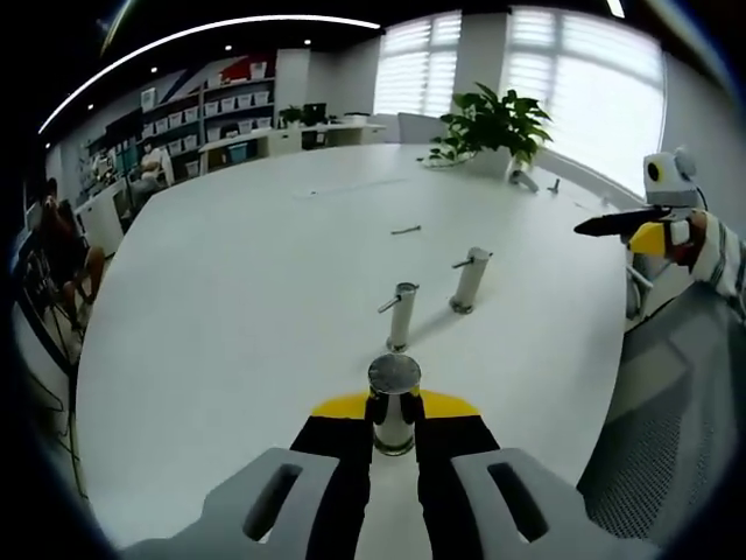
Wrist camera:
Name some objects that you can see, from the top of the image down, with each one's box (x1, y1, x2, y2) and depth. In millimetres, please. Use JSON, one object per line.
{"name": "green potted plant", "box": [428, 83, 551, 177], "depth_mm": 690}
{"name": "white storage bin", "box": [253, 91, 269, 106], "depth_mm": 3278}
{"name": "green potted plant", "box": [279, 105, 303, 128], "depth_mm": 2451}
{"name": "gray chair", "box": [397, 113, 446, 145], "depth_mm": 1255}
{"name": "white storage bin", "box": [238, 119, 254, 134], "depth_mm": 3454}
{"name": "white storage bin", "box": [206, 128, 220, 142], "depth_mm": 3137}

